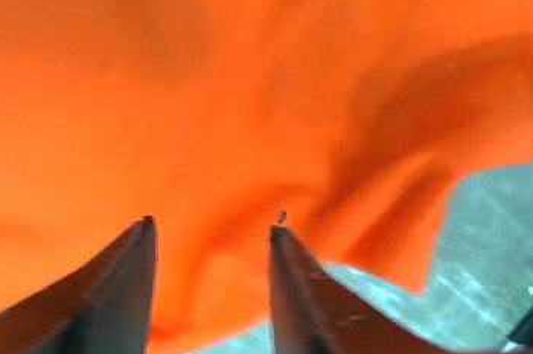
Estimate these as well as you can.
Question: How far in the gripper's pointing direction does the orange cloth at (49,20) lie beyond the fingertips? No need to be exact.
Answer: 0.06 metres

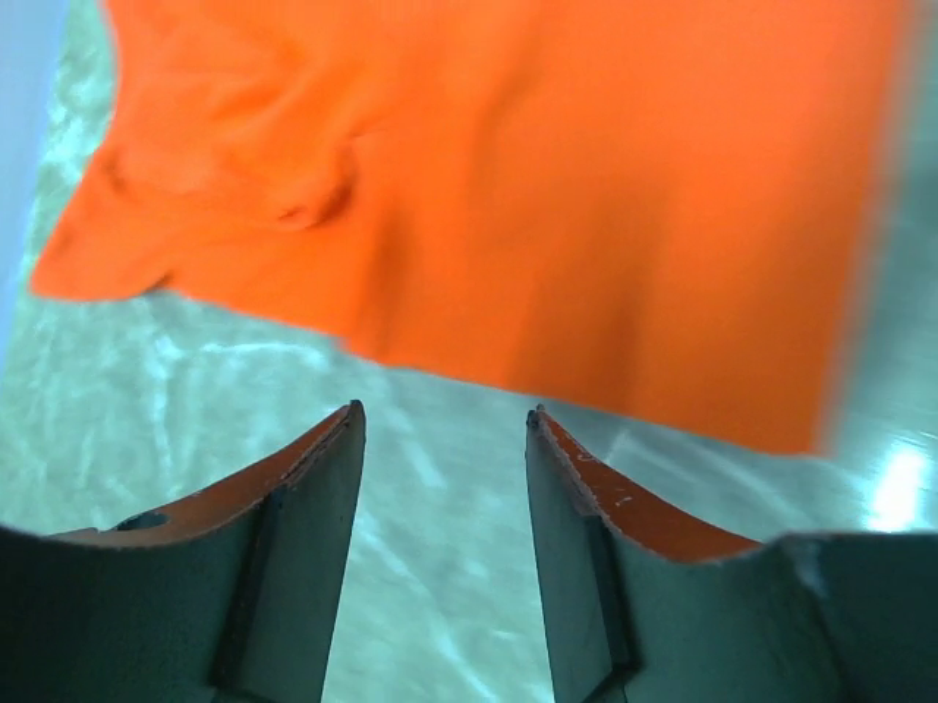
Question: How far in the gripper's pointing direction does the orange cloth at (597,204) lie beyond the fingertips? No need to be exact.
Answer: 0.11 metres

